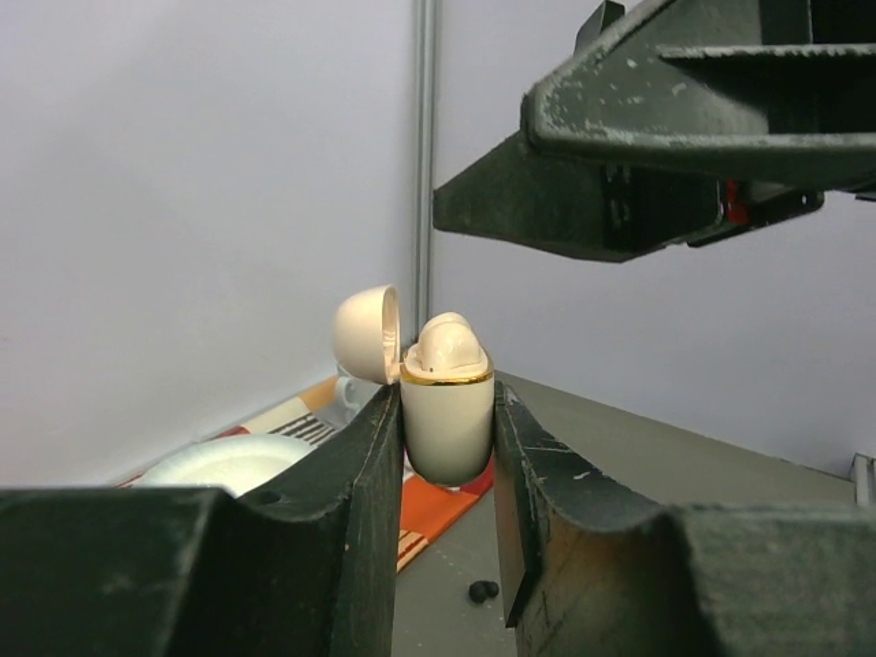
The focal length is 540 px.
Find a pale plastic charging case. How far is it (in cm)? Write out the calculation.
Pixel: (448, 393)
Edge pixels: (366, 290), (488, 462)
Size in pixels = √((488 − 366)² + (462 − 290)²) = 211 px
True size ≈ 5.0 cm
Distance from the camera = focal length × true size ÷ size in pixels = 540 × 5.0 ÷ 211 = 12.8 cm
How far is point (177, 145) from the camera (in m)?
0.616
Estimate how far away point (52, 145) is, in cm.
51.8
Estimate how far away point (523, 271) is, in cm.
91.8
